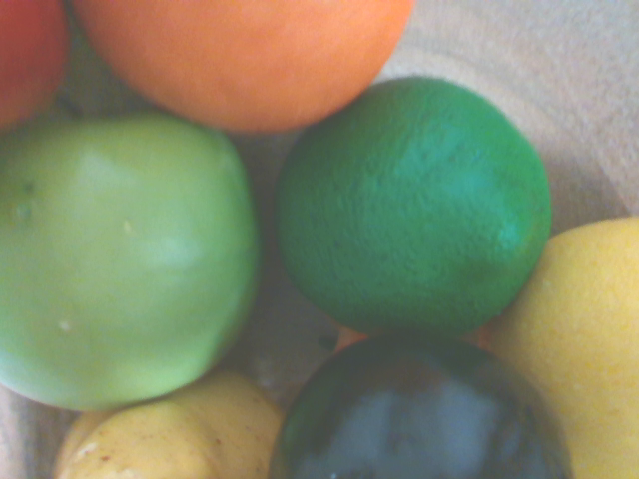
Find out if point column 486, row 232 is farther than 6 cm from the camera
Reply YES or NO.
YES

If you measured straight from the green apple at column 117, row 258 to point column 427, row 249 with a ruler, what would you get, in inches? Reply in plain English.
As the crow flies, the green apple at column 117, row 258 to point column 427, row 249 is 2.8 in.

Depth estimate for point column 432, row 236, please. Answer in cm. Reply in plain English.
The distance from the camera to point column 432, row 236 is 14.4 cm.

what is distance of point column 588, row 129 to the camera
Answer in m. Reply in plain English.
Seen from the camera, point column 588, row 129 lies at a depth of 0.196 m.

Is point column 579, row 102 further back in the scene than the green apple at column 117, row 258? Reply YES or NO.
YES

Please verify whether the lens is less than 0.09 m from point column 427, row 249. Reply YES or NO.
NO

